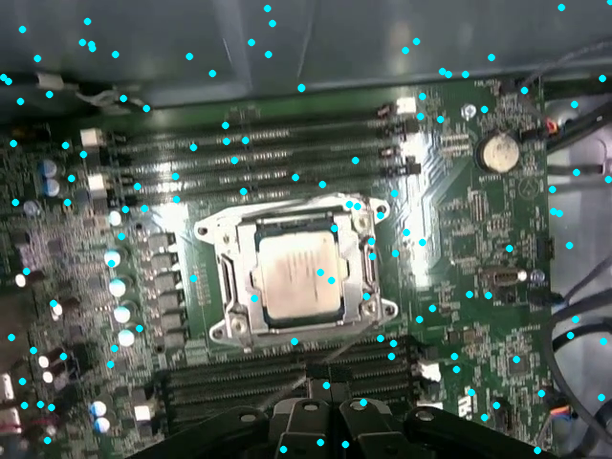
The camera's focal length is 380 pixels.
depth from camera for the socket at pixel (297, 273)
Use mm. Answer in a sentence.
From where the picture was taken, the socket at pixel (297, 273) is about 197 mm away.
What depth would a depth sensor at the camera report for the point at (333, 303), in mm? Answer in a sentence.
The distance between the camera and the point at (333, 303) comes out to 200 mm.
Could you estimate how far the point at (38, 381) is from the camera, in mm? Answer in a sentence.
By my estimate, the point at (38, 381) is 199 mm from the camera.
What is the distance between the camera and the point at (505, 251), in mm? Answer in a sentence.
Along the camera's viewing axis, the point at (505, 251) is 214 mm out.
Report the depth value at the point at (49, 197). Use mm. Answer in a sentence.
The distance between the camera and the point at (49, 197) comes out to 190 mm.
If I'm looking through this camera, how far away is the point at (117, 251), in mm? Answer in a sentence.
Measured from the camera, the point at (117, 251) is 189 mm away.
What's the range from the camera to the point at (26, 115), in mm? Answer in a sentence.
The range from the camera to the point at (26, 115) is 175 mm.
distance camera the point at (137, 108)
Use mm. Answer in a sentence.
By my estimate, the point at (137, 108) is 188 mm from the camera.
